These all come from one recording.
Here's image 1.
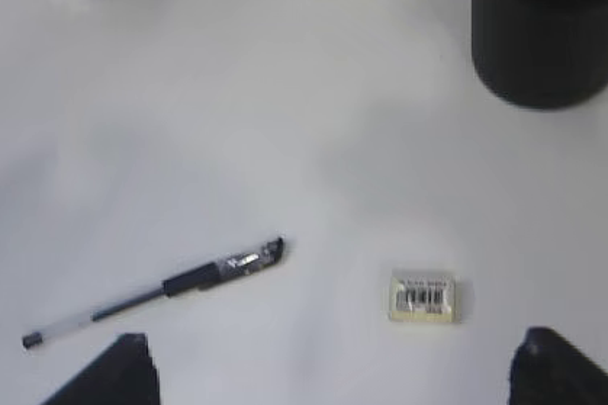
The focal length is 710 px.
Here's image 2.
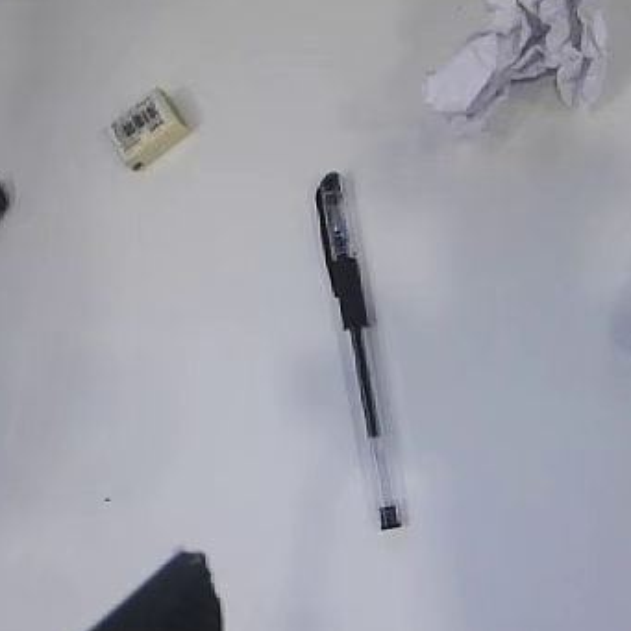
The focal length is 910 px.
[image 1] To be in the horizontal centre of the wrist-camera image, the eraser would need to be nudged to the left.
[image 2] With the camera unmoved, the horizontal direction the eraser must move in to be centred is right.
